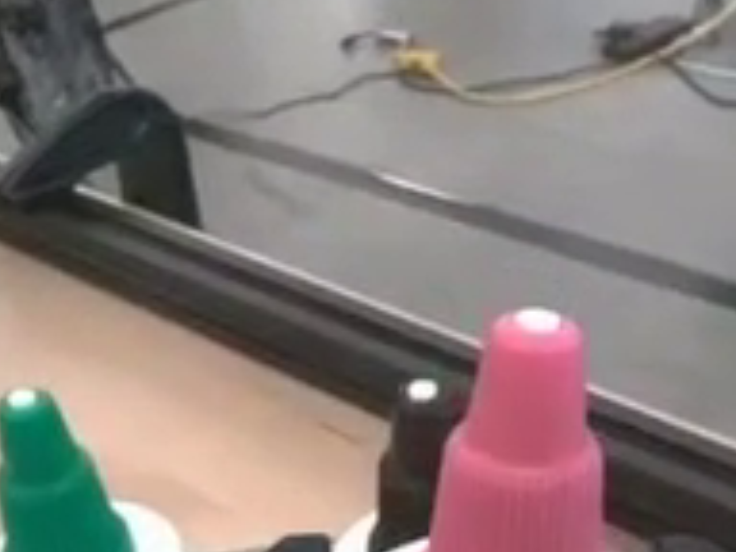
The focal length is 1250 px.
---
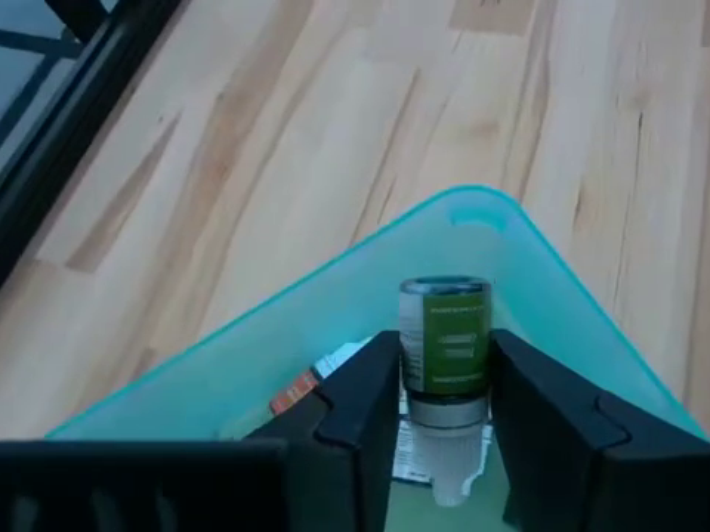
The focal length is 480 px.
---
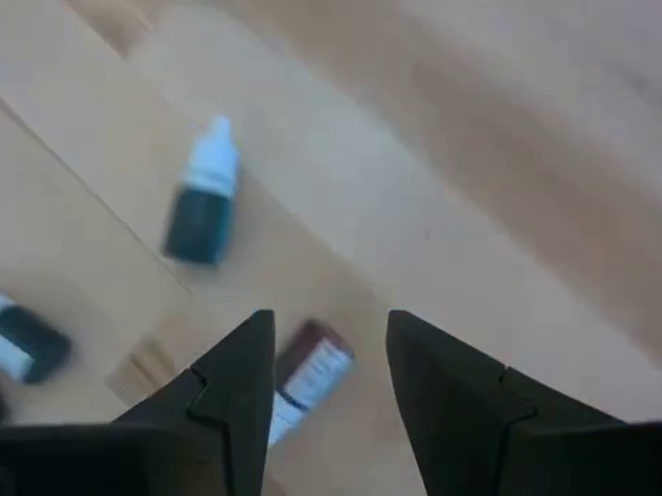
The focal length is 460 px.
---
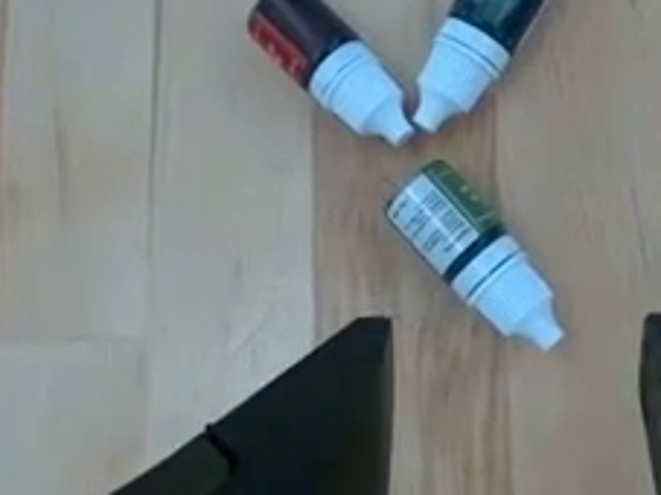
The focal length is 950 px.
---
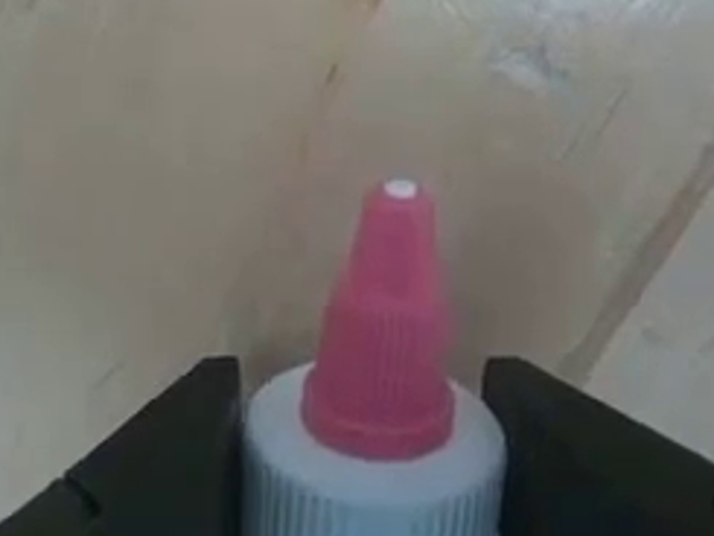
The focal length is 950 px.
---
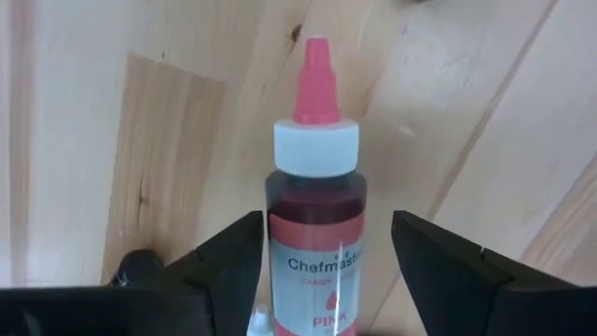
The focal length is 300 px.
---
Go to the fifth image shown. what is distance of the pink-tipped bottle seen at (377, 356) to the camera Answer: 0.09 meters
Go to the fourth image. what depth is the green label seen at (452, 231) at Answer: 0.21 meters
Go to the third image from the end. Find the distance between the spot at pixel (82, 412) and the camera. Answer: 0.25 meters
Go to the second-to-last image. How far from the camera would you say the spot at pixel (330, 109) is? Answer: 0.10 meters
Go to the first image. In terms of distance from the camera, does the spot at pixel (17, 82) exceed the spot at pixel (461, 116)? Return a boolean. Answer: false
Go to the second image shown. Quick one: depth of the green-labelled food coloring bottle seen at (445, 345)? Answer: 0.09 meters
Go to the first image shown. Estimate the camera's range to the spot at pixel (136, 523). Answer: 0.15 meters
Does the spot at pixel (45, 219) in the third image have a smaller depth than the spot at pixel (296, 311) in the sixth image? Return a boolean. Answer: false
